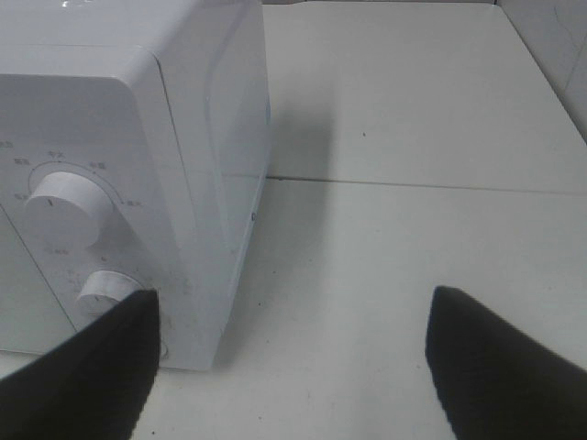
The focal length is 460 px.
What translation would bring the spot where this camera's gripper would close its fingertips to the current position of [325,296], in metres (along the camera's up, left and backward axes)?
(-0.054, -0.029, -0.294)

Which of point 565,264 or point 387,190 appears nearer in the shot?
point 565,264

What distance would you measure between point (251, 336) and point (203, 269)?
111 mm

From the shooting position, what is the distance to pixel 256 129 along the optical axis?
18.08 inches

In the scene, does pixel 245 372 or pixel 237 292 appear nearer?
pixel 245 372

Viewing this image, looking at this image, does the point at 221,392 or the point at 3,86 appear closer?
the point at 3,86

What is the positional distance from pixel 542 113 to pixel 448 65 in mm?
178

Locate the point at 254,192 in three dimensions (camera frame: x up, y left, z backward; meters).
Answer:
(0.011, 0.040, -0.466)

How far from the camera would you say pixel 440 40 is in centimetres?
83.4

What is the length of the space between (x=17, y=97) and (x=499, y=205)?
0.462 meters

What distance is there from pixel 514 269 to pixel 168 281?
32.8 cm

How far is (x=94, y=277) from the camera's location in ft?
0.895

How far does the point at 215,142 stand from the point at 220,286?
110 millimetres

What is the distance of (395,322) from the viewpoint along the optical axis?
393mm

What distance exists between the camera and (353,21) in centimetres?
91.1

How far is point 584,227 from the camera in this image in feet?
1.572

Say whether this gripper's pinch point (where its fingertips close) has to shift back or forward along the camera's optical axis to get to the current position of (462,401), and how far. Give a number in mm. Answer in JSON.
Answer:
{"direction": "back", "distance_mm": 19}

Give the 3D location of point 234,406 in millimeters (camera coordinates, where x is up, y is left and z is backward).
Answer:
(-150, 43, -340)

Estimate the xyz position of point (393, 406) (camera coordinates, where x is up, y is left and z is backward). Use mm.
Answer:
(-150, -74, -339)

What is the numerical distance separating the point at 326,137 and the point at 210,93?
0.322 meters

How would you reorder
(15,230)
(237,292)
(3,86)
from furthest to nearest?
1. (237,292)
2. (15,230)
3. (3,86)

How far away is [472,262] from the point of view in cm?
44.4

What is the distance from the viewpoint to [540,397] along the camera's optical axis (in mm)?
73

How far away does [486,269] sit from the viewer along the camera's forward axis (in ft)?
1.434

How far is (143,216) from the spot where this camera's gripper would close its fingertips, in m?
0.145

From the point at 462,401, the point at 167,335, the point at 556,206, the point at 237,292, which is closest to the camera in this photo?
the point at 462,401

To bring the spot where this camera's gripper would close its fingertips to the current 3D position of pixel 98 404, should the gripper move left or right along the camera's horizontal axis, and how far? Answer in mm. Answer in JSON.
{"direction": "left", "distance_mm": 36}
